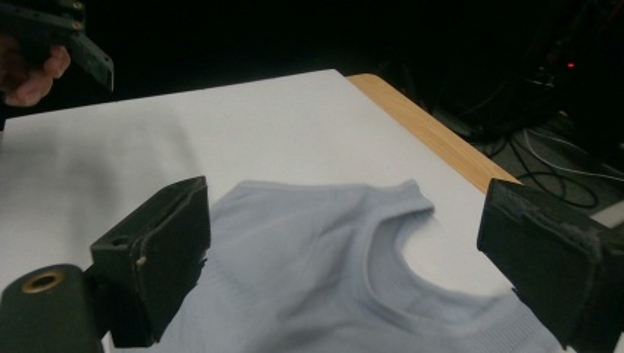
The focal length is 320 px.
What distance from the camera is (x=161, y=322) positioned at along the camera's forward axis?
67 millimetres

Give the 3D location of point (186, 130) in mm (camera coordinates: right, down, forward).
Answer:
(-171, -63, 437)

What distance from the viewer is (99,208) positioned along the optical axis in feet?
1.070

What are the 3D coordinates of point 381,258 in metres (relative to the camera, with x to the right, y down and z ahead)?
(0.064, 0.075, 0.291)

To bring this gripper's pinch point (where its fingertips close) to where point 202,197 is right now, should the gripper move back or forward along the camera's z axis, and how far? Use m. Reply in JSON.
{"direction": "back", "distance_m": 0.025}

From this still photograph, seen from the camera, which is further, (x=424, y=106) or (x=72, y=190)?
(x=424, y=106)

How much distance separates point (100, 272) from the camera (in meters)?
0.061

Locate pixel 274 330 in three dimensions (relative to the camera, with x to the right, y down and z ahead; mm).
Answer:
(-25, 104, 215)

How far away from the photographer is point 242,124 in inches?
18.11

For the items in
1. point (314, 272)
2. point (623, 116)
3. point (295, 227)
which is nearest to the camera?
point (314, 272)

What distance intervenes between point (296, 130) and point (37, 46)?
0.951 ft

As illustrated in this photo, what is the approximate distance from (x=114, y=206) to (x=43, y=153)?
0.136 m

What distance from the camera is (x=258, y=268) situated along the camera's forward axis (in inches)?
9.93

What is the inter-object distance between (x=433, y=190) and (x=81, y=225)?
15.15 inches

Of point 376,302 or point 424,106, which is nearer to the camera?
point 376,302

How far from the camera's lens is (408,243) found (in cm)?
33.0

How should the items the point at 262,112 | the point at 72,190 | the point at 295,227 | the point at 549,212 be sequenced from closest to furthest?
the point at 549,212 < the point at 295,227 < the point at 72,190 < the point at 262,112

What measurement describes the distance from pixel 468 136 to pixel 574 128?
29.02 inches

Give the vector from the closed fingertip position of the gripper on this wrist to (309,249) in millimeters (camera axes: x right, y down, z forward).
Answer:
(-10, 53, 150)

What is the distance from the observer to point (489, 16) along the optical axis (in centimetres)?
131.9

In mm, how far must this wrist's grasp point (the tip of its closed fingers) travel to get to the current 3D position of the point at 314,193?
203

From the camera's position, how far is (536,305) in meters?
0.073

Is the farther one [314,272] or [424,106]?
[424,106]

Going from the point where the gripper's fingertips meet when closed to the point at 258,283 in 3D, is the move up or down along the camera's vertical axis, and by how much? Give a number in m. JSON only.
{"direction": "down", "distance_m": 0.075}

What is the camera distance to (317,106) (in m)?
0.517

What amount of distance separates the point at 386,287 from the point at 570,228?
0.225m

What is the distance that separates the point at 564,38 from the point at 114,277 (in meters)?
2.203
